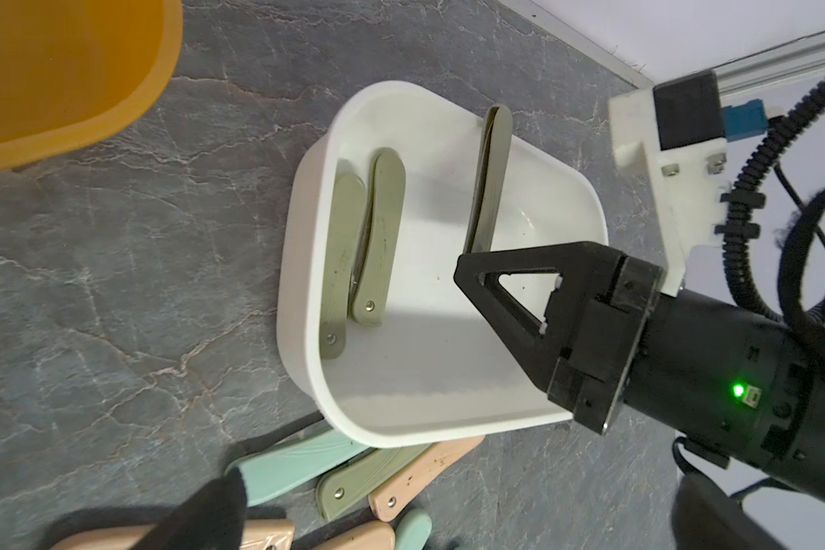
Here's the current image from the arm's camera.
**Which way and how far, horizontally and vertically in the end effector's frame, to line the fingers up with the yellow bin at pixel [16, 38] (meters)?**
0.16 meters left, 0.08 meters up

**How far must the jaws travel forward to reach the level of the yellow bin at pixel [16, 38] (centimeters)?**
12 centimeters

